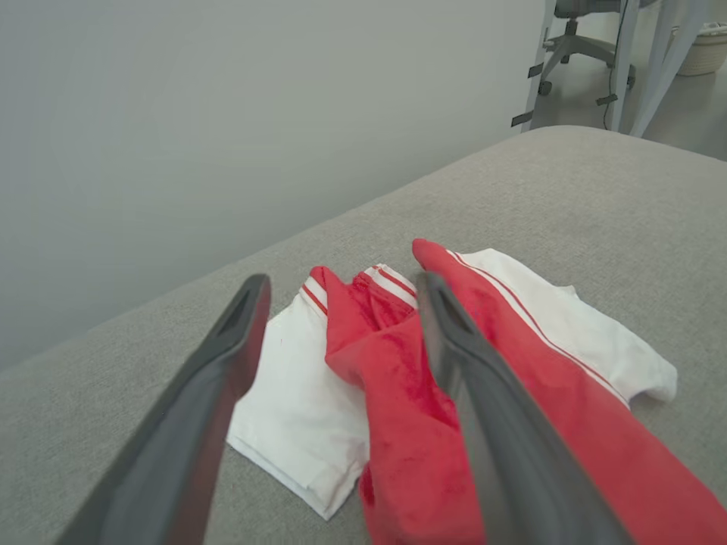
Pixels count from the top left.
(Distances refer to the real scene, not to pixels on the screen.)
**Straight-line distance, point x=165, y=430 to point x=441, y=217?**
13.2 in

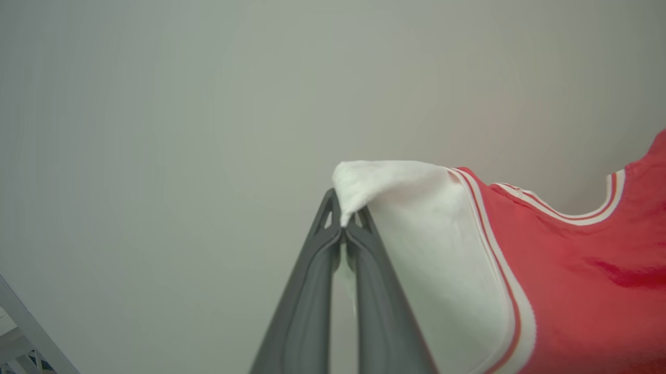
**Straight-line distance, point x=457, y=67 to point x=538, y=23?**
4.9 in

